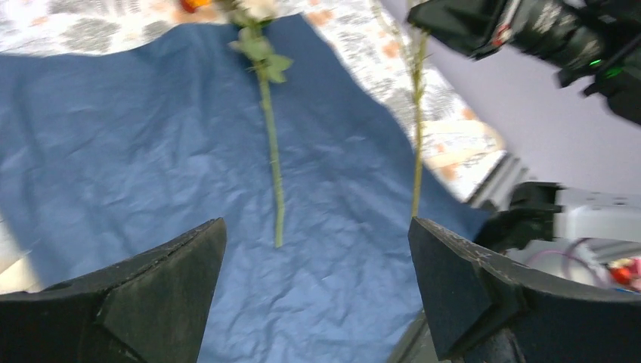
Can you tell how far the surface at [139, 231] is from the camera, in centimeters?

33.9 cm

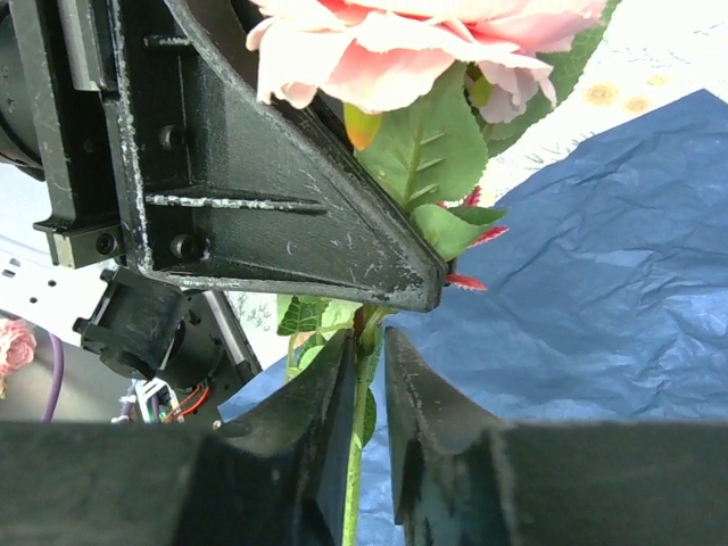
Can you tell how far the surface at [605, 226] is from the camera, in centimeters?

42.7 cm

